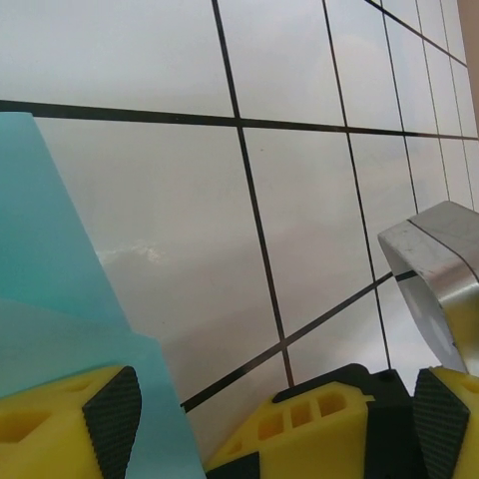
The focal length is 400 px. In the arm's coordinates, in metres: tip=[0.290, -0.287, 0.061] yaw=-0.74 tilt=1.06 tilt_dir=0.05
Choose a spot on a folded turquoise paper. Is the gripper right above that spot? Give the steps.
Folded turquoise paper: pixel (24, 259)
Where the gripper would land: (155, 370)
Gap right in the image ≈ -0.040 m
Gap up in the image ≈ 0.029 m
Image right, in the arm's axes = (cos(yaw), sin(yaw)) = (cos(-0.74), sin(-0.74)) = (0.738, -0.674)
Image up, in the arm's axes = (-sin(yaw), cos(yaw)) = (0.674, 0.738)
Move = gap right × image right + gap up × image up = -0.040 × (0.738, -0.674) + 0.029 × (0.674, 0.738) = (-0.010, 0.048) m
New position = tip + move = (0.290, -0.287) + (-0.010, 0.048) = (0.280, -0.239) m
Distance to move = √((-0.010)² + 0.048²) = 0.049 m
Lined up (within 0.02 m)? 0.049 ≥ 0.02, so no
